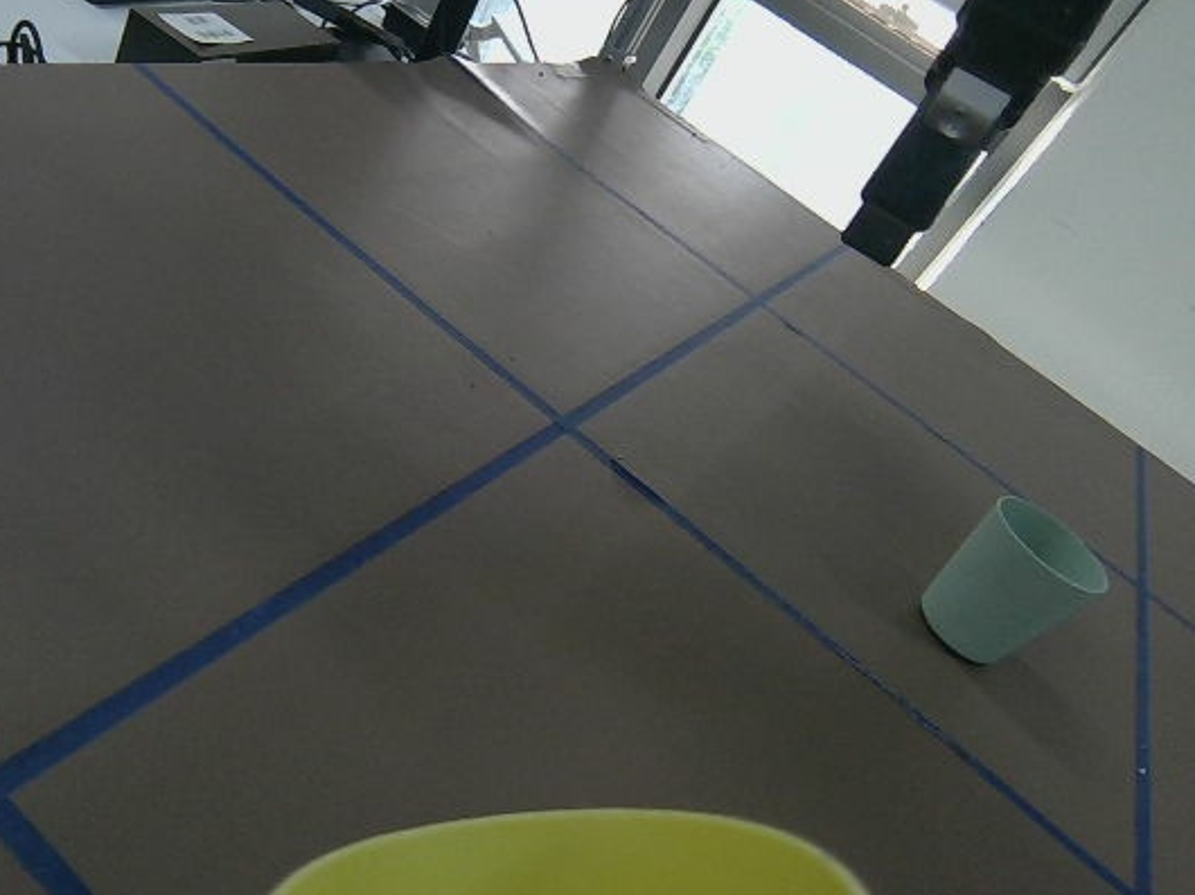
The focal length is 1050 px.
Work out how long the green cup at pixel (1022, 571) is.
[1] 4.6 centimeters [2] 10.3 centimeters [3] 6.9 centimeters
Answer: 2
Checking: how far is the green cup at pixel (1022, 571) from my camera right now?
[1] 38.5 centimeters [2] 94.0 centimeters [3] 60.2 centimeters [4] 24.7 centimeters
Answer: 3
